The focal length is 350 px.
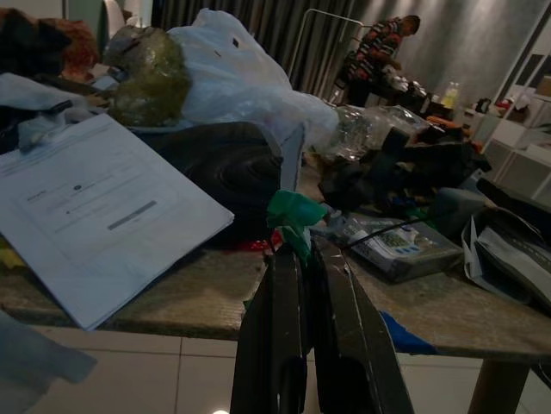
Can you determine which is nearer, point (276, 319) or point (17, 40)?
point (276, 319)

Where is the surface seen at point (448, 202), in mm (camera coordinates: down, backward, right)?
(-4, -353, 172)

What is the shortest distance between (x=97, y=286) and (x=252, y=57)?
0.261m

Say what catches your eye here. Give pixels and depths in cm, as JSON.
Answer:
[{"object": "small green scrap", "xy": [293, 216], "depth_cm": 10.3}]

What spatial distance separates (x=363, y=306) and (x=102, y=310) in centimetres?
14.7

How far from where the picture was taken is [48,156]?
234 mm

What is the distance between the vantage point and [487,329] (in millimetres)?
259

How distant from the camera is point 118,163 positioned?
0.791ft

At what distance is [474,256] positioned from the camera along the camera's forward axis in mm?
309

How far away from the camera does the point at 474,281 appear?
0.981ft

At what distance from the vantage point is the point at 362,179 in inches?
13.02

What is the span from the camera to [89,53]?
514 mm

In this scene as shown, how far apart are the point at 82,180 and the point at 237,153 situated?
10.8 cm

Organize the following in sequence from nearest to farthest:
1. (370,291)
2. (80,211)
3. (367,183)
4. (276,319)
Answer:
(276,319) < (80,211) < (370,291) < (367,183)

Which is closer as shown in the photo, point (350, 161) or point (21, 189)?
point (21, 189)

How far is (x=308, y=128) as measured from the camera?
1.171ft

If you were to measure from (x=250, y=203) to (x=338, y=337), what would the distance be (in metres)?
0.184

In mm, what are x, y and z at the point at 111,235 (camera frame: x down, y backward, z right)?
(17, -201, -97)
